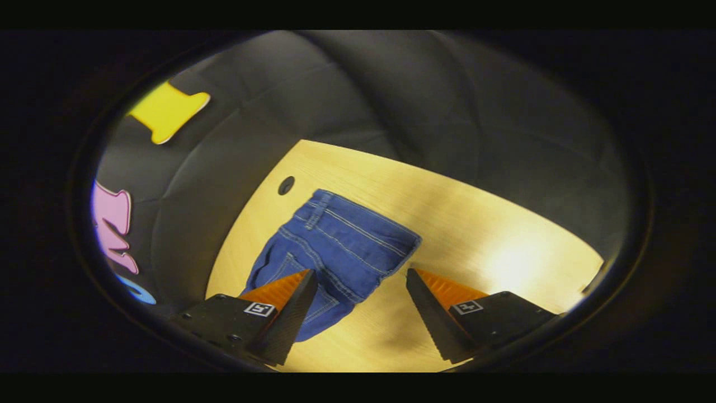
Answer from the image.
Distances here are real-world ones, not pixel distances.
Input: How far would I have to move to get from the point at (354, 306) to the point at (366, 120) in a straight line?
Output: 48.8 cm.
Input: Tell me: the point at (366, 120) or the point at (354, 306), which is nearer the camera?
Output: The point at (354, 306).
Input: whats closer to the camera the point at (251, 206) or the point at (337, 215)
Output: The point at (337, 215).
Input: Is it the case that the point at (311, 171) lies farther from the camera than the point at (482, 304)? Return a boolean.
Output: True
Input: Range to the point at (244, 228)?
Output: 35.9 cm.
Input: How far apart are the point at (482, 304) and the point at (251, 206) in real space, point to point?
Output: 45.9 cm.
